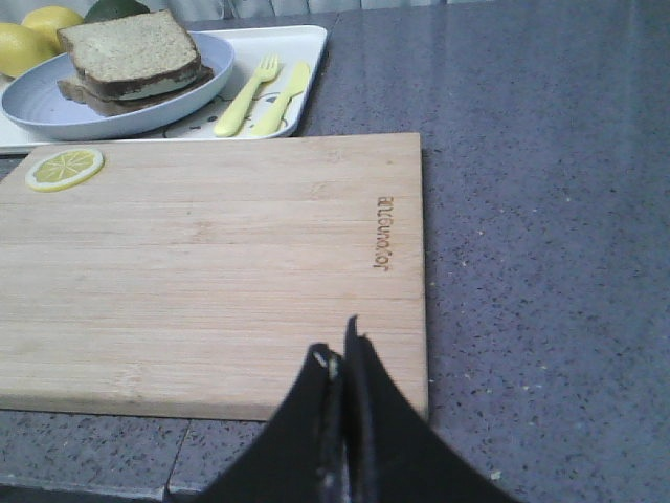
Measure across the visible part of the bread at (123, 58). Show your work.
Real span ≈ 10.8 cm
Endpoints: (75, 67), (196, 46)
Apparent span = √((196 − 75)² + (67 − 46)²) = 123 px
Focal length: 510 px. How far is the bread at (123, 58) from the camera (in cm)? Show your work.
Depth = focal length × real span ÷ apparent span = 510 × 10.8 ÷ 123 = 44.8 cm
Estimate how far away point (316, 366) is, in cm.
9.9
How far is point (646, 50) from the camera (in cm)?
50.9
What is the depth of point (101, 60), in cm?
47.4
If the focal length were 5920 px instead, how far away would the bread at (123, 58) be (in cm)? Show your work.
Depth = focal length × real span ÷ apparent span = 5920 × 10.8 ÷ 123 = 519.8 cm
